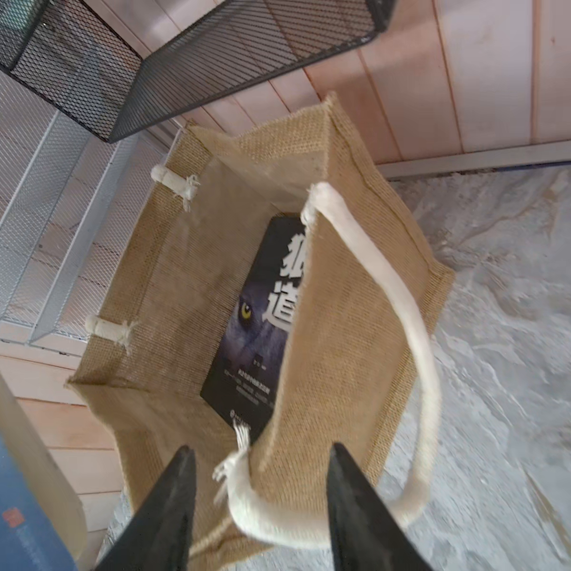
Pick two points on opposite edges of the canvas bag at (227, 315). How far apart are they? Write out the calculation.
Real size ≈ 29.8 cm
Opposite edges: (119, 264), (406, 400)
Size in pixels = √((406 - 119)² + (400 - 264)²) = 318 px
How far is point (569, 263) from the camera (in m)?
0.27
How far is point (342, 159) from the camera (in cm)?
18.5
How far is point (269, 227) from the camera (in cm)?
35.4
